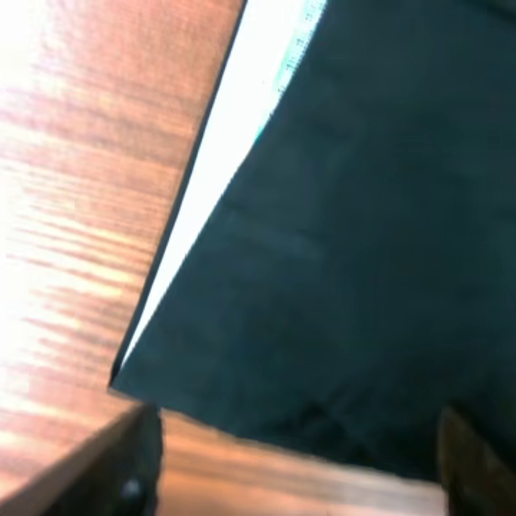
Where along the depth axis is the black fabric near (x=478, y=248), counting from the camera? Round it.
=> 0.23m
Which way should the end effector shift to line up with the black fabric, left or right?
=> right
